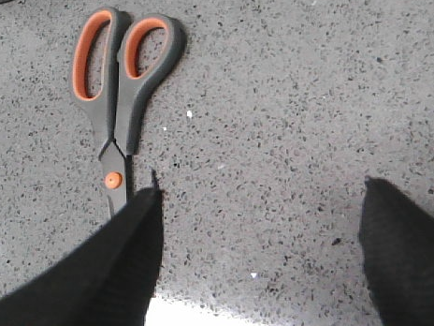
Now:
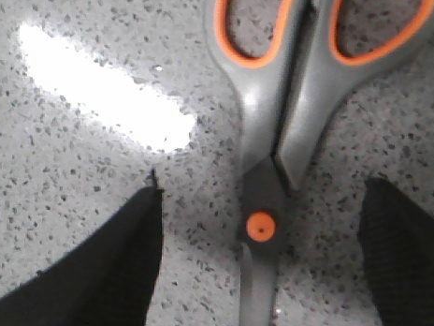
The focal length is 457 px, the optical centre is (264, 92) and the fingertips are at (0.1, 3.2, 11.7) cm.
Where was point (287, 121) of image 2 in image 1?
[115, 119]
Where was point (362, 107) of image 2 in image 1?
[160, 101]
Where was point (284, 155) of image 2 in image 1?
[117, 136]
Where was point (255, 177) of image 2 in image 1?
[105, 155]
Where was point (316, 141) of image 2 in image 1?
[132, 123]
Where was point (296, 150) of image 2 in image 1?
[121, 131]
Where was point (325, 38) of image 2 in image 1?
[124, 72]
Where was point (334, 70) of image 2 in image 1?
[131, 83]
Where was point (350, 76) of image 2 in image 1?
[139, 83]
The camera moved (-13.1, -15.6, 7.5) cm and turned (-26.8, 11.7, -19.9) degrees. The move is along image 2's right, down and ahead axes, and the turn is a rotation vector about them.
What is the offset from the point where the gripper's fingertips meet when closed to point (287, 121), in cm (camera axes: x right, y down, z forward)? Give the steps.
Same point in image 1: (115, 119)
Lens distortion: small
Without the rotation = (115, 119) rotated by (26.8, -11.7, 19.9) degrees = (18, -199)
Disparity in y = -199 - 121 = -320 px
Pixels from centre = -199 - 92 = -291 px
Depth = (focal length * move down - pixels from centre * move ahead) / disparity = (457 * (-15.6) - (-291) * 7.5) / (-320) = (-7129.2 - (-2182.5)) / (-320) = -4946.7 / (-320) = 15.5 cm
Right of the camera = (x - centre x) * depth / focal length = (287 - 264) * 15.5 / 457 = 0.8 cm
Down from the camera = (y - centre y) * depth / focal length = (121 - 92) * 15.5 / 457 = 1.0 cm
Offset = (right, down, depth) - fingertips = (0.8, 1.0, 15.5) - (0.1, 3.2, 11.7) = (0.7, -2.2, 3.8) cm
Between the fingers? no
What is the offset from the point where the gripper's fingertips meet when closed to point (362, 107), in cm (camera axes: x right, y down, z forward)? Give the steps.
Same point in image 1: (160, 101)
Lens distortion: small
Without the rotation = (160, 101) rotated by (26.8, -11.7, 19.9) degrees = (80, -198)
Disparity in y = -198 - 107 = -305 px
Pixels from centre = -198 - 92 = -290 px
Depth = (focal length * move down - pixels from centre * move ahead) / disparity = (457 * (-15.6) - (-290) * 7.5) / (-305) = (-7129.2 - (-2175)) / (-305) = -4954.2 / (-305) = 16.2 cm
Right of the camera = (x - centre x) * depth / focal length = (362 - 264) * 16.2 / 457 = 3.5 cm
Down from the camera = (y - centre y) * depth / focal length = (107 - 92) * 16.2 / 457 = 0.5 cm
Offset = (right, down, depth) - fingertips = (3.5, 0.5, 16.2) - (0.1, 3.2, 11.7) = (3.4, -2.7, 4.5) cm
Between the fingers? no
